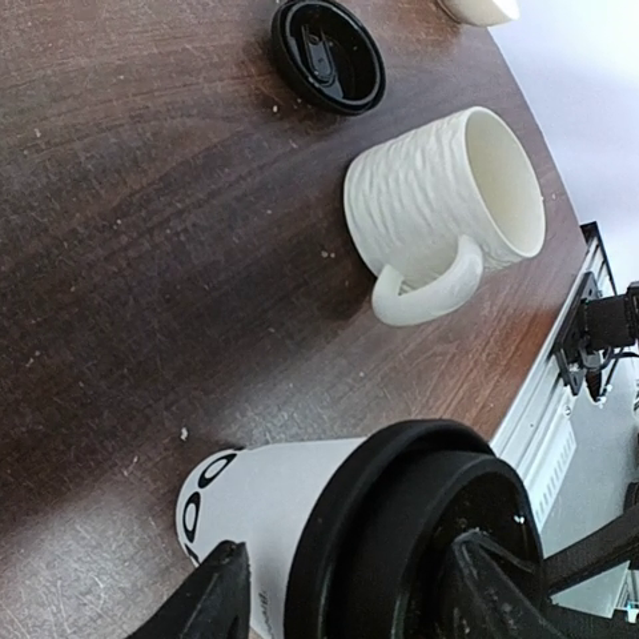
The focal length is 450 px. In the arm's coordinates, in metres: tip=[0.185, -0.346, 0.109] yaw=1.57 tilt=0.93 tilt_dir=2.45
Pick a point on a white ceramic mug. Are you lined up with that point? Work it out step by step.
White ceramic mug: pixel (443, 200)
Where the gripper would land, going straight down: (347, 565)
Gap right in the picture ≈ 0.090 m
Gap up in the picture ≈ 0.141 m
Picture right, in the arm's axes = (cos(yaw), sin(yaw)) = (cos(1.57), sin(1.57)) = (0.001, 1.000)
Picture up, in the arm's axes = (-sin(yaw), cos(yaw)) = (-1.000, 0.001)
Move = gap right * picture right + gap up * picture up = 0.090 * (0.001, 1.000) + 0.141 * (-1.000, 0.001) = (-0.141, 0.090) m
New position = tip + move = (0.185, -0.346) + (-0.141, 0.090) = (0.044, -0.256) m
Distance to move = sqrt((-0.141)^2 + 0.090^2) = 0.167 m
Lined up (within 0.02 m)? 0.167 >= 0.02, so no
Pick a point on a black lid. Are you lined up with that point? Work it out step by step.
Black lid: pixel (328, 59)
Where the gripper would land, going straight down: (347, 565)
Gap right in the picture ≈ 0.060 m, after correcting for the viewing angle (in raw pixels, the point is left of the landing spot)
Gap up in the picture ≈ 0.267 m
Picture right, in the arm's axes = (cos(yaw), sin(yaw)) = (cos(1.57), sin(1.57)) = (0.001, 1.000)
Picture up, in the arm's axes = (-sin(yaw), cos(yaw)) = (-1.000, 0.001)
Move = gap right * picture right + gap up * picture up = 0.060 * (0.001, 1.000) + 0.267 * (-1.000, 0.001) = (-0.267, 0.060) m
New position = tip + move = (0.185, -0.346) + (-0.267, 0.060) = (-0.082, -0.286) m
Distance to move = sqrt((-0.267)^2 + 0.060^2) = 0.274 m
Lined up (within 0.02 m)? 0.274 >= 0.02, so no
